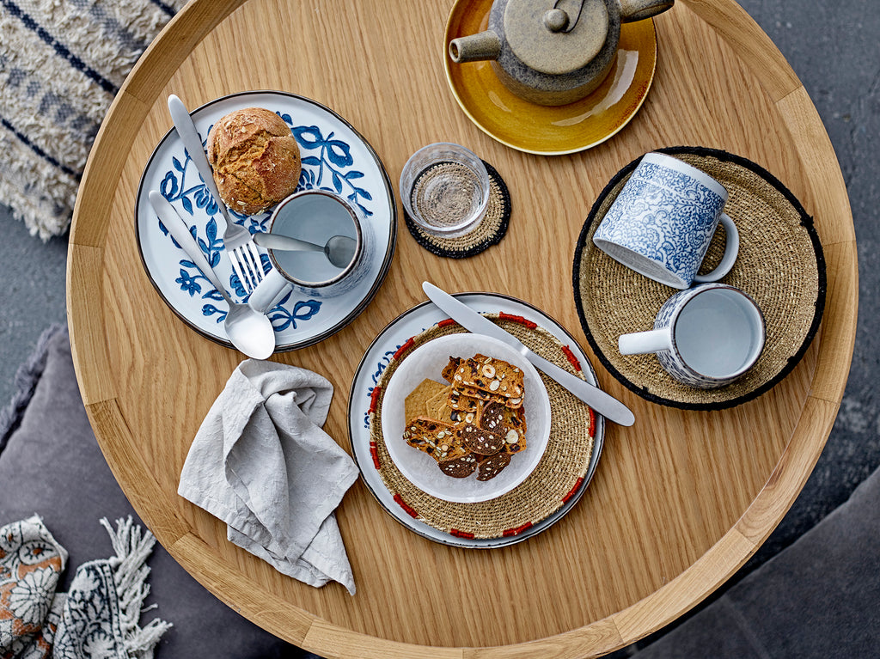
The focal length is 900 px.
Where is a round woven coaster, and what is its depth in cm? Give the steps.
Position in the image: (755, 271)
Edges: (589, 340), (816, 234)
Size in the image = √((816 - 589)² + (340 - 234)²) = 251 px
Actual size ≈ 23.3 cm
Depth = focal length · actual size / size in the image = 900 · 23.3 / 251 = 83.5 cm
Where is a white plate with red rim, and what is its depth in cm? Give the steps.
Position in the image: (381, 362)
Edges: (430, 302), (475, 548)
Size in the image = √((475 - 430)² + (548 - 302)²) = 250 px
Actual size ≈ 24.1 cm
Depth = focal length · actual size / size in the image = 900 · 24.1 / 250 = 86.8 cm
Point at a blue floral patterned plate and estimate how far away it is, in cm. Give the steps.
Position in the image: (207, 225)
Edges: (145, 267), (385, 171)
Size in the image = √((385 - 145)² + (267 - 171)²) = 258 px
Actual size ≈ 24.7 cm
Depth = focal length · actual size / size in the image = 900 · 24.7 / 258 = 86.2 cm
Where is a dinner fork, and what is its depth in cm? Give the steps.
Position in the image: (233, 231)
Edges: (172, 94), (256, 286)
Size in the image = √((256 - 172)² + (286 - 94)²) = 210 px
Actual size ≈ 20.0 cm
Depth = focal length · actual size / size in the image = 900 · 20.0 / 210 = 85.7 cm
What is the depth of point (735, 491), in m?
0.860
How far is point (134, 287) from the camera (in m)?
0.882
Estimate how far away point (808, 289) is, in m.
0.831
